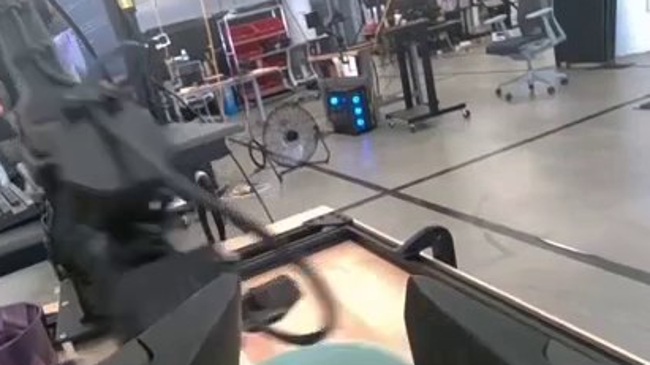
point x=174, y=52 depth estimate (meters): 5.11
straight-line distance point x=597, y=124 to point x=321, y=248 (meters): 3.83
Distance (point x=288, y=138, point x=378, y=100) (meters): 1.14
depth to point x=294, y=30 (meters): 5.45
estimated 3D distance, point x=309, y=359 to point x=294, y=30 (meters): 5.39
